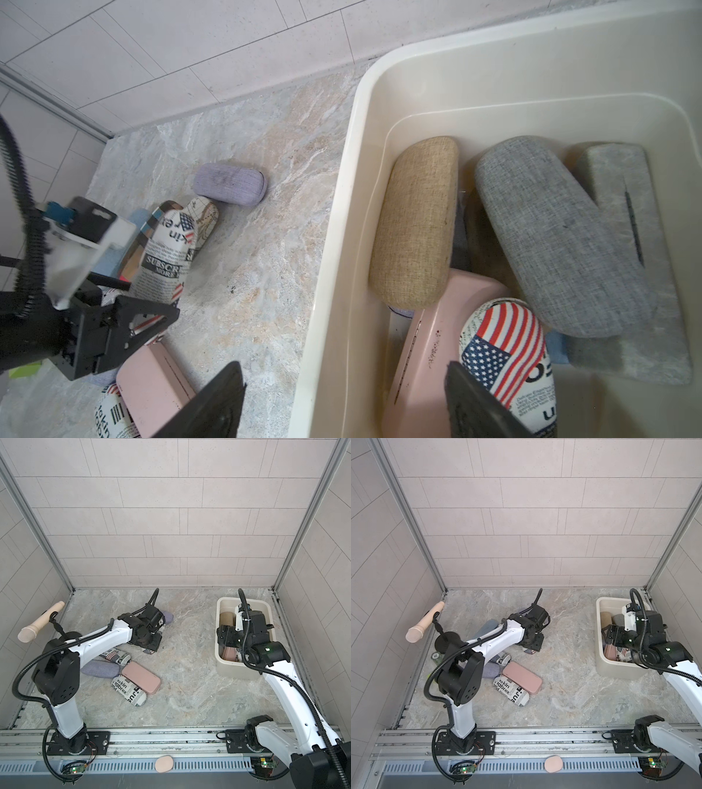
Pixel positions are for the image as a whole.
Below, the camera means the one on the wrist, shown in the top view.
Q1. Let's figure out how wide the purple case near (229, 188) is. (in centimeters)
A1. 6.3 cm

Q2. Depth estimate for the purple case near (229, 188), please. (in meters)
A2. 0.421 m

